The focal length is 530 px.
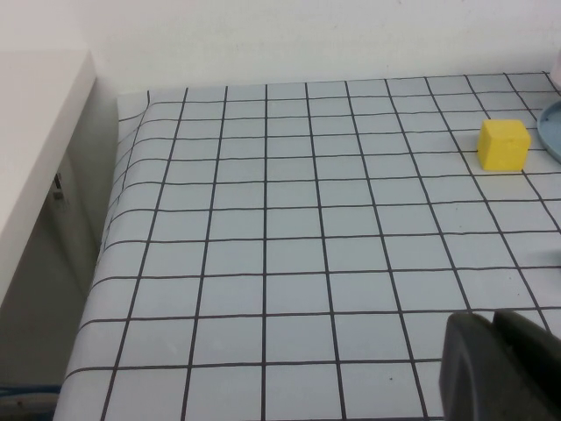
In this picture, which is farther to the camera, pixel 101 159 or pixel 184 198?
pixel 101 159

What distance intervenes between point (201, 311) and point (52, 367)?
2.227ft

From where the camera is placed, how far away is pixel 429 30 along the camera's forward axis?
68.8 centimetres

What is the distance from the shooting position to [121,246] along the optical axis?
478mm

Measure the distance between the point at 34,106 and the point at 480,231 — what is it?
0.48 m

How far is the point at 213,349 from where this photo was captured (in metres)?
0.39

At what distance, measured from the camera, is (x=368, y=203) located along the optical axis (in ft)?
1.70

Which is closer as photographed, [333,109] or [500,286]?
[500,286]

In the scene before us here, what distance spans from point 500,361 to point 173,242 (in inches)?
16.25

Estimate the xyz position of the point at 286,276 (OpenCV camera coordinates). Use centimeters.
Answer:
(0.3, 5.1, 44.5)

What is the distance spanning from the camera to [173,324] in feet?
1.34

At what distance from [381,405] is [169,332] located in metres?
0.16

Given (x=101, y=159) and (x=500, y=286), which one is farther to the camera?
(x=101, y=159)

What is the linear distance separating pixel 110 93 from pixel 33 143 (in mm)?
218

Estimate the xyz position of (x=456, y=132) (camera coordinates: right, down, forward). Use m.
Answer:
(0.199, -0.096, 0.616)

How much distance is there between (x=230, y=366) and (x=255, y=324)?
0.04 metres

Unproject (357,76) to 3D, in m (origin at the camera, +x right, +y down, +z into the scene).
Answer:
(0.101, -0.189, 0.725)

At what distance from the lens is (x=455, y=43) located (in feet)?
2.30

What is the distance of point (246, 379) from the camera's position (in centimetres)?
36.9

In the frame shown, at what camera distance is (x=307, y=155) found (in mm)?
588

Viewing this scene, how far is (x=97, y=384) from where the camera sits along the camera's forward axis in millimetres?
368
